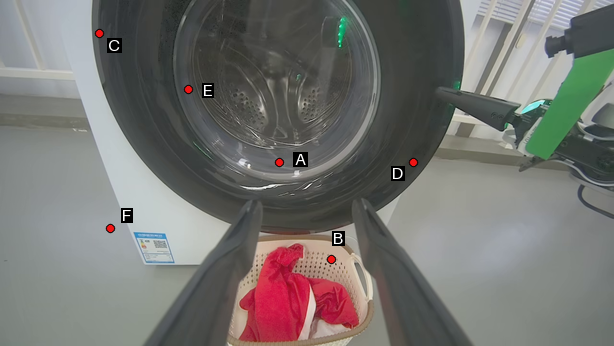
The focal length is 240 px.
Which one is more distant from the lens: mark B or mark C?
mark B
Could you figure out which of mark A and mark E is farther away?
mark A
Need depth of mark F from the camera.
69.5 cm
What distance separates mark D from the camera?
39.8 cm
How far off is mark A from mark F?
61.5 cm
